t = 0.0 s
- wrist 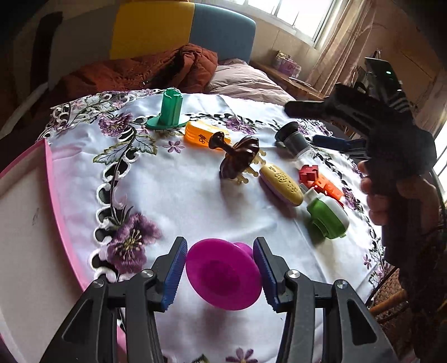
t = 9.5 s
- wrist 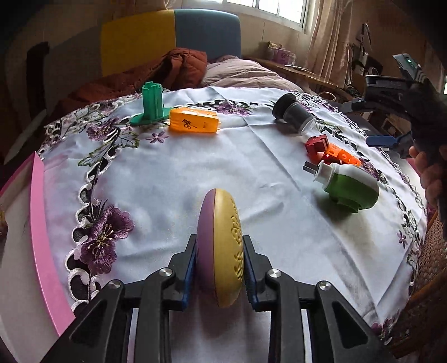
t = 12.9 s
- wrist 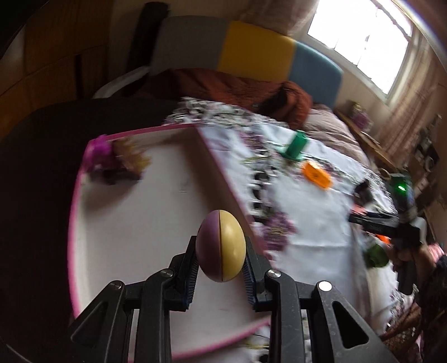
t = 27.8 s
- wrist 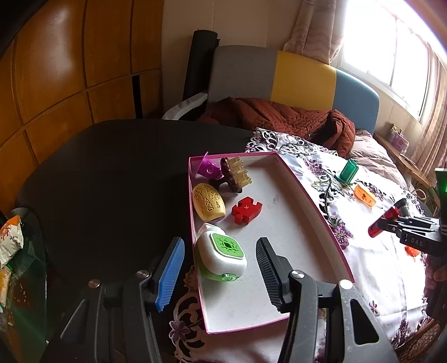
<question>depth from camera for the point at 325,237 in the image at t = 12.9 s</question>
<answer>23.3 centimeters</answer>
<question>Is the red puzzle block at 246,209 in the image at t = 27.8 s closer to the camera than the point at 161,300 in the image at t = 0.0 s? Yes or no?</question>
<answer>No</answer>
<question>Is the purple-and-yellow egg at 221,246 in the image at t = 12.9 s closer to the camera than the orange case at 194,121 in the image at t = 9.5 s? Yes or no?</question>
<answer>Yes</answer>
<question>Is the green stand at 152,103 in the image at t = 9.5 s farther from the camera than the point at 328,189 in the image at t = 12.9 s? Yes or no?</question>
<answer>No</answer>
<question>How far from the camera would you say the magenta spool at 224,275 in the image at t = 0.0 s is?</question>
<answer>9.9 centimeters</answer>
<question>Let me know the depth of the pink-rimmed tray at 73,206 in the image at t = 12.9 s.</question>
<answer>14.3 centimeters</answer>
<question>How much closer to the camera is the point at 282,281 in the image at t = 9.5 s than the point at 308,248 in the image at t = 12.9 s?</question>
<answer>14.2 centimeters</answer>
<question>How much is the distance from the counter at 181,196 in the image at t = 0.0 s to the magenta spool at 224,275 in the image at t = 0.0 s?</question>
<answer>11.0 centimeters</answer>
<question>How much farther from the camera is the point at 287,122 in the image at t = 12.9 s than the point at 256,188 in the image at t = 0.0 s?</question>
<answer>37.0 centimeters</answer>
